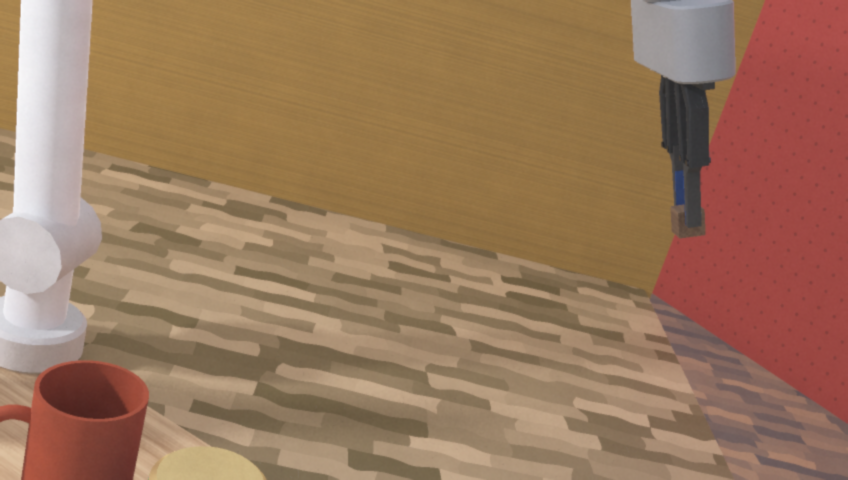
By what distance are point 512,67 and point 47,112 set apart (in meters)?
0.68

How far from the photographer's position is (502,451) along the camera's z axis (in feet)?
3.14

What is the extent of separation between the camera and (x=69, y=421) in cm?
64.2

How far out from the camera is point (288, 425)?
90.2 centimetres

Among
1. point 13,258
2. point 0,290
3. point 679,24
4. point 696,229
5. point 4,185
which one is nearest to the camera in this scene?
point 679,24

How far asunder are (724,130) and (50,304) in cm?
284.9

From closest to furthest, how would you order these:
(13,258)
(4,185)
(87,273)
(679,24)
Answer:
(679,24)
(13,258)
(87,273)
(4,185)

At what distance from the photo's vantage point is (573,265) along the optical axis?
143.2cm

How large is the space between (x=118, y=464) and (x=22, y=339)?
0.774 feet

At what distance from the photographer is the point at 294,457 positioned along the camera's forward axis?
861 mm

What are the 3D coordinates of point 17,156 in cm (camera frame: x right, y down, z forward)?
(-32.7, -6.7, 82.4)

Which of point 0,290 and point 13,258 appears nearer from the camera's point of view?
point 13,258

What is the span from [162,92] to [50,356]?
55.9 cm

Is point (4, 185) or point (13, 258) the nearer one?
point (13, 258)

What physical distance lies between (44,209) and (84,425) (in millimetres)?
251

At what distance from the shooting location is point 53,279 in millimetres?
834

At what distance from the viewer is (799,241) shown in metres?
3.16

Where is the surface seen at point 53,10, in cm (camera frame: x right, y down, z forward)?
(-28.0, -17.3, 77.2)

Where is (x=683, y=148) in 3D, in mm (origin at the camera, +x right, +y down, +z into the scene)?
(186, -66, 733)

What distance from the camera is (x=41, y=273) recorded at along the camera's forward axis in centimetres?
83.4

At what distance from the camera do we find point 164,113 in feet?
4.44

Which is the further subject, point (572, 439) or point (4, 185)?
point (4, 185)

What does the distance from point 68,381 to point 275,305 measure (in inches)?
16.23
